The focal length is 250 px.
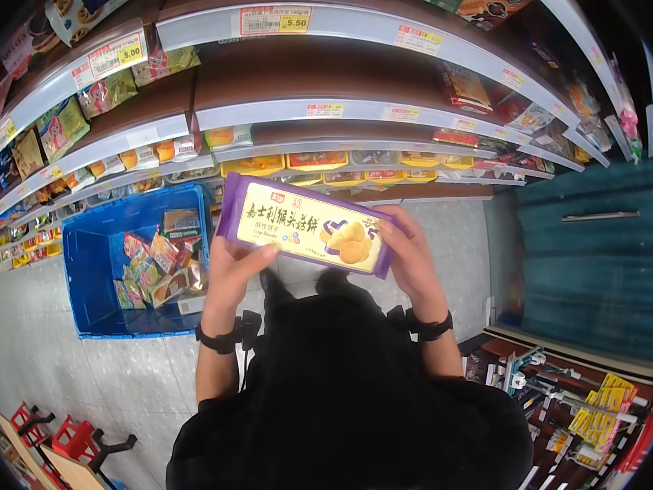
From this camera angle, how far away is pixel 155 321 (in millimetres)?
749

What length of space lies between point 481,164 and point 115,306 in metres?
1.615

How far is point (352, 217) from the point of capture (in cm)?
29.1

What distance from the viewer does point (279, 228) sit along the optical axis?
0.287 meters

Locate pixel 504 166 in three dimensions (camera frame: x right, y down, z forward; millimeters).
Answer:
(806, -359, 888)

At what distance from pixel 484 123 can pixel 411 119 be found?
0.722ft

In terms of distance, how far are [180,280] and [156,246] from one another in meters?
0.146

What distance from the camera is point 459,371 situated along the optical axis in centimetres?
36.0

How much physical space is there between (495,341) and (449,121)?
197.0 cm

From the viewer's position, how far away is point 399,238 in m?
0.291

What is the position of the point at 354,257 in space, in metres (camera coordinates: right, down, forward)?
(0.034, 0.015, 0.303)

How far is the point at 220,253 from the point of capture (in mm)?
292

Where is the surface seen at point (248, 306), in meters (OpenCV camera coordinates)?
(-0.438, 0.344, 1.342)

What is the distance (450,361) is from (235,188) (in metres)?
0.419

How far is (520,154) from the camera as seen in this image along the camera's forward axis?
0.817 meters

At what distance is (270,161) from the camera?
67.9 cm

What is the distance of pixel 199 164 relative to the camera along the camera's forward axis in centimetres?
50.3
